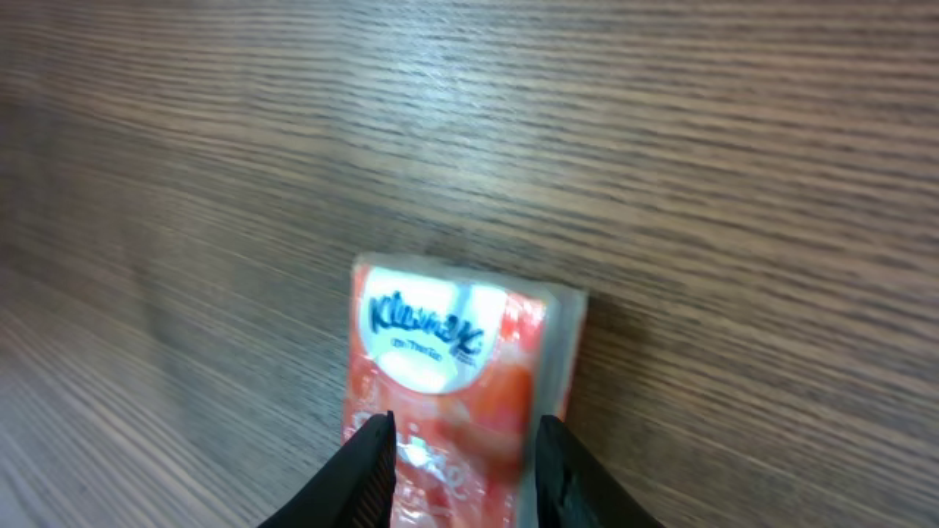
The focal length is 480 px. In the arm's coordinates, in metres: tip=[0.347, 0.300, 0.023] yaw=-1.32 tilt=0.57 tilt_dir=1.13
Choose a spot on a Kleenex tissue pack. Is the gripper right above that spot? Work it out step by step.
Kleenex tissue pack: pixel (458, 345)
Spot straight below the gripper: (473, 428)
Error right in the image ≈ -0.004 m
Error up in the image ≈ 0.017 m
Image right, in the arm's axes = (cos(yaw), sin(yaw)) = (cos(-1.32), sin(-1.32)) = (0.248, -0.969)
Image up, in the arm's axes = (-sin(yaw), cos(yaw)) = (0.969, 0.248)
Move = error right × image right + error up × image up = -0.004 × (0.248, -0.969) + 0.017 × (0.969, 0.248) = (0.015, 0.008) m
Target = tip + move = (0.347, 0.300) + (0.015, 0.008) = (0.362, 0.308) m
Length of the move = √(0.015² + 0.008²) = 0.017 m
Lined up (within 0.02 m)? 0.017 < 0.02, so yes
